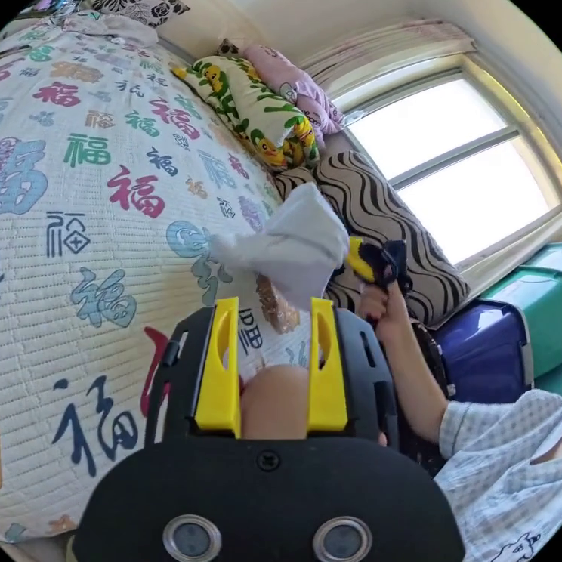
the surface at (x=168, y=146) camera depth (centimeters) = 56.3
nearer of the surface at (x=187, y=300) and the surface at (x=264, y=178) = surface at (x=187, y=300)
the surface at (x=274, y=146) depth from viewpoint (centimeters) = 123.7
the surface at (x=264, y=178) / the surface at (x=168, y=146) distance (centimeters) = 78.7
